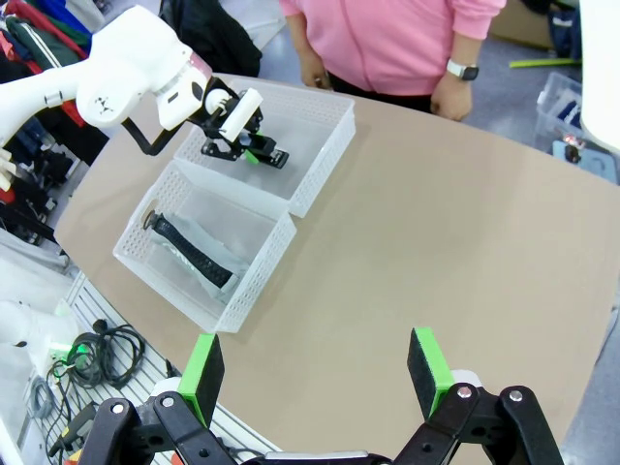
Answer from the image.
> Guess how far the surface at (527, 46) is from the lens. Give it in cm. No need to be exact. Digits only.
169
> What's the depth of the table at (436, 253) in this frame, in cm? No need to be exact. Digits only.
49
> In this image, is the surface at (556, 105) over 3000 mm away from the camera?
No.
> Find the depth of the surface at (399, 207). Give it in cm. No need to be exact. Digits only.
53
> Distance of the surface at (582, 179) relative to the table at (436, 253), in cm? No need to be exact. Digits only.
29
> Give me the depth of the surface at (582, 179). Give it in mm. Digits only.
450
